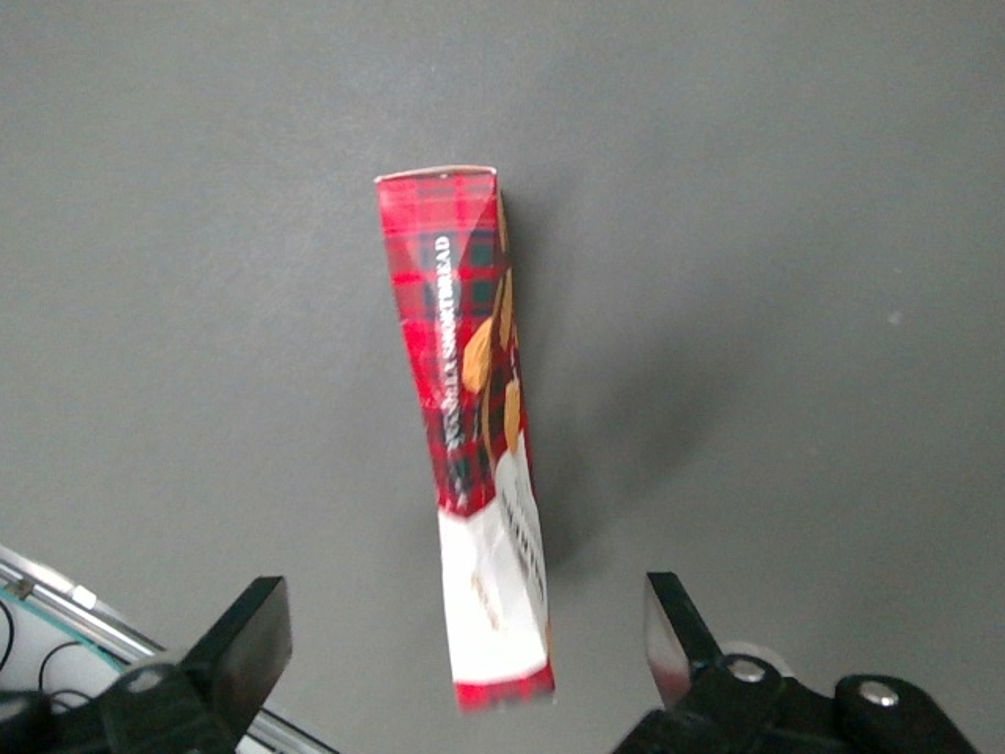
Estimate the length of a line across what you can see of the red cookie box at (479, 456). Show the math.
Physical span ~ 20.2 cm
Edges: (434, 168), (518, 699)
Apparent span = sqrt((518 - 434)**2 + (699 - 168)**2) = 538 px
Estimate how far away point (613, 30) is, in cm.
28.9
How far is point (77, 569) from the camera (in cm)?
33.3
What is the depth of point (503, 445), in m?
0.248
